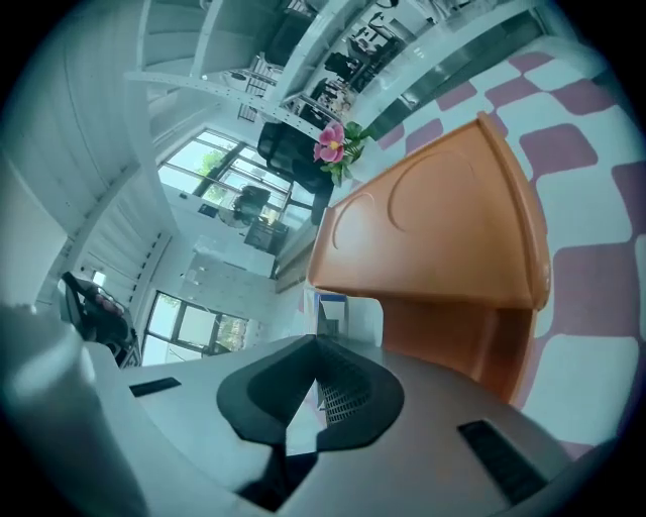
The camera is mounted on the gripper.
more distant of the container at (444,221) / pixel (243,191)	Pixel (243,191)
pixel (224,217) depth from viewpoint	3.4m
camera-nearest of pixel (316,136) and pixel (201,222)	Pixel (316,136)
